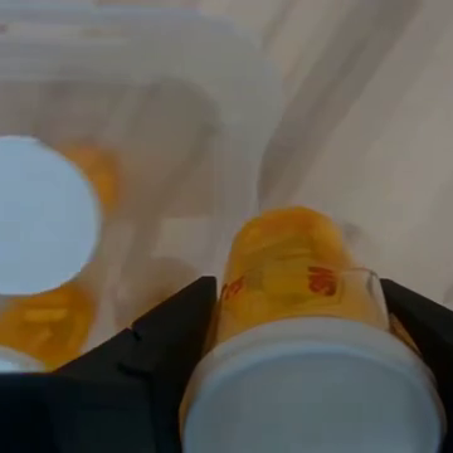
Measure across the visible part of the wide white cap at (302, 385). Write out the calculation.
Real size ≈ 3.9 cm
Edge pixels: (189, 385), (433, 385)
Size in pixels = 433 - 189 = 244 px
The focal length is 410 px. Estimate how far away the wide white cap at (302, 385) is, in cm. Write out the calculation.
Depth = focal length · real size / size in pixels = 410 · 3.9 / 244 = 6.6 cm
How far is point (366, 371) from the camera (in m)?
0.062
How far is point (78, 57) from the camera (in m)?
0.148
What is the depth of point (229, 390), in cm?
6.2
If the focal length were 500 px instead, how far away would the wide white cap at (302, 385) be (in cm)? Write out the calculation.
Depth = focal length · real size / size in pixels = 500 · 3.9 / 244 = 8.0 cm
